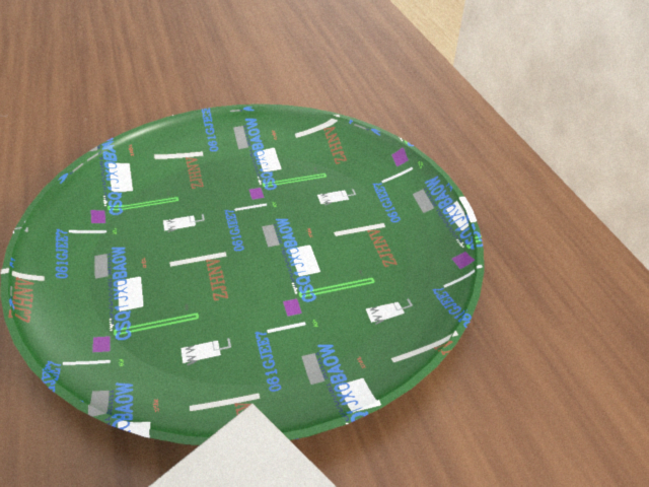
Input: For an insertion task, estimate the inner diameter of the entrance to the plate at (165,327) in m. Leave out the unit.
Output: 0.229
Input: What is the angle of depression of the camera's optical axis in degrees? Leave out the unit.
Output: 45
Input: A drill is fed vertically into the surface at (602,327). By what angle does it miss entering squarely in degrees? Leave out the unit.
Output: 0
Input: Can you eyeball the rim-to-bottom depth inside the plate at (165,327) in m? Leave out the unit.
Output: 0.015
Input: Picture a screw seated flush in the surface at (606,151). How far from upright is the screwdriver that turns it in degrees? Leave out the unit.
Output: 90
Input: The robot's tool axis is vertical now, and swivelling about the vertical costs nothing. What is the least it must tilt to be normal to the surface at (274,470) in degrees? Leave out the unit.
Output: 0
